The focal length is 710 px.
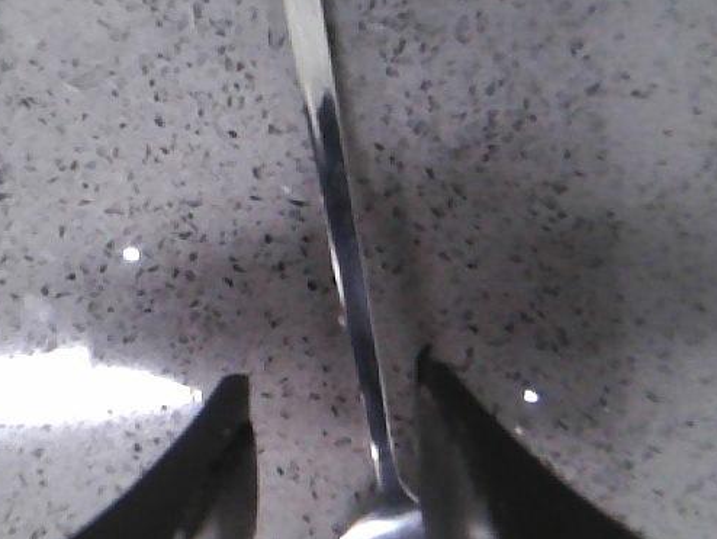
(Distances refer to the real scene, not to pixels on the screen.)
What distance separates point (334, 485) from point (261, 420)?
2.3cm

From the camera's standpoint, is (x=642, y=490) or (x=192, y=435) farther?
(x=642, y=490)

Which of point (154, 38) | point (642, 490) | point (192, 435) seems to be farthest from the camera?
point (642, 490)

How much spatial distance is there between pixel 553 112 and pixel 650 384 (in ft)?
0.223

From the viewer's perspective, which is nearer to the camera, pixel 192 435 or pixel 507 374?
pixel 192 435

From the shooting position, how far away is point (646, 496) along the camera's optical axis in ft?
0.587

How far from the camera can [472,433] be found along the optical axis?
0.301 ft

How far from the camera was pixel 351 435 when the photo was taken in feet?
0.554

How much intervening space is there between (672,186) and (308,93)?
0.087m

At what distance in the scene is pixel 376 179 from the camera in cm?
16.2

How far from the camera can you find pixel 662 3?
16.4 centimetres

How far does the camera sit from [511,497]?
0.078 m

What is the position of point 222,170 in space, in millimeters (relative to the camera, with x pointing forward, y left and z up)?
(158, 30, 22)

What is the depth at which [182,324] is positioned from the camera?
16.2 cm

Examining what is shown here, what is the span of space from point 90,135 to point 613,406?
135 mm

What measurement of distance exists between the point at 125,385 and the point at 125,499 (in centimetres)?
8.7

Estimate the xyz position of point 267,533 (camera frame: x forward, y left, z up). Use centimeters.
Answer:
(17.0, 2.1, -6.1)

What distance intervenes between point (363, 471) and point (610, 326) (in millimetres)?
67

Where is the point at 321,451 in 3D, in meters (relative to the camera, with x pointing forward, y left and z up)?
(0.169, 0.009, -0.042)

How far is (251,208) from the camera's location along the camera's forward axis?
160 mm

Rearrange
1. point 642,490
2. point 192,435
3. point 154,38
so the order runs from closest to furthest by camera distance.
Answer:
point 192,435, point 154,38, point 642,490

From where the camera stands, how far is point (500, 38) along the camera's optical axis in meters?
0.161
